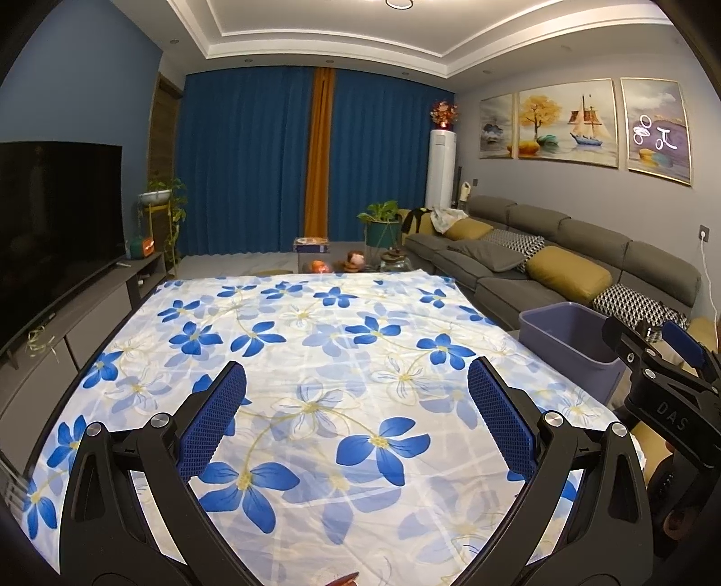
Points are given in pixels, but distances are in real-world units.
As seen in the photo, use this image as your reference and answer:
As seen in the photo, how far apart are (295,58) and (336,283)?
3.220 metres

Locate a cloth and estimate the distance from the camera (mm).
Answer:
(315,361), 404 mm

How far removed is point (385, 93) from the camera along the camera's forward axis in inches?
116.62

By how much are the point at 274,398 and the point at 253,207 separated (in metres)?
3.233

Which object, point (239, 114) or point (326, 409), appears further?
point (239, 114)

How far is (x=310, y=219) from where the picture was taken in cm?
333.8

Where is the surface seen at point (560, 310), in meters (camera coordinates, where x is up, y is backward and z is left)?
(-0.057, -0.516, -0.481)

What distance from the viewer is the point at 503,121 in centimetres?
236.8

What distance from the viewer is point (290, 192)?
3.170 metres

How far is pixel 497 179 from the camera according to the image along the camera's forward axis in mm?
2691

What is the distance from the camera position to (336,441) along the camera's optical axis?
26.8 centimetres

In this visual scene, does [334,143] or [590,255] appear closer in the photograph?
[590,255]

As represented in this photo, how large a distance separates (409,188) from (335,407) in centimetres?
358.3

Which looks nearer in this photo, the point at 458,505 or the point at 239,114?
the point at 458,505

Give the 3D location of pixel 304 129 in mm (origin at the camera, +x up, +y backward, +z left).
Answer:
(1926, -2930, 645)

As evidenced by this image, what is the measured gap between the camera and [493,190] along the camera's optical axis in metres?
2.783

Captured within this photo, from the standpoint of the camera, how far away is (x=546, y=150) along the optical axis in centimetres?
189.6

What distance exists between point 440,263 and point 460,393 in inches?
77.61
